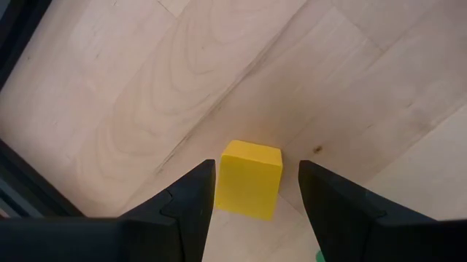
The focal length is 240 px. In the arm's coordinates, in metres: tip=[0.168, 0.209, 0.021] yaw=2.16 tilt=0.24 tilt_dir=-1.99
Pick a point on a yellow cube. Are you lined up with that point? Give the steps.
Yellow cube: at (250, 178)
Going straight down, the gripper lands at: (257, 174)
Gap right in the picture ≈ -0.003 m
Gap up in the picture ≈ -0.001 m
Picture right, in the arm's axes = (cos(yaw), sin(yaw)) = (cos(2.16), sin(2.16)) = (-0.556, 0.831)
Picture up, in the arm's axes = (-sin(yaw), cos(yaw)) = (-0.831, -0.556)
Move = gap right · picture right + gap up · picture up = -0.003 · (-0.556, 0.831) + (-0.001) · (-0.831, -0.556) = (0.002, -0.002) m
Target = tip + move = (0.168, 0.209) + (0.002, -0.002) = (0.170, 0.207) m
Distance to move = √(0.002² + (-0.002)²) = 0.003 m
Lined up (within 0.02 m)? 0.003 < 0.02, so yes
